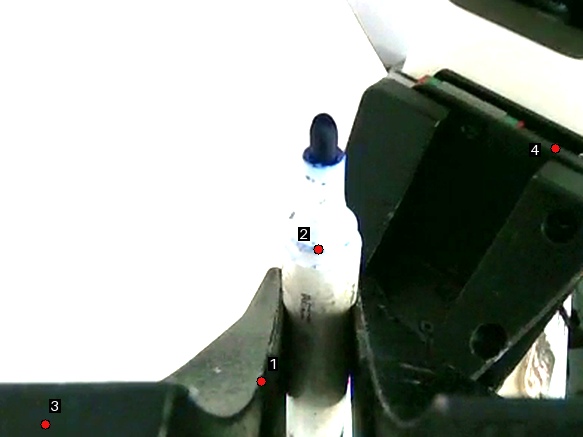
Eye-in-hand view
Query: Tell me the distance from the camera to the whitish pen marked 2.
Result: 10.2cm
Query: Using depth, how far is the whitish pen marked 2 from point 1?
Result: 2.8cm
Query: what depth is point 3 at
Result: 3.5cm
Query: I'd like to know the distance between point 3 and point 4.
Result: 13.4cm
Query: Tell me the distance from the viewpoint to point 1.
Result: 8.2cm
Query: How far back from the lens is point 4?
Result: 13.9cm
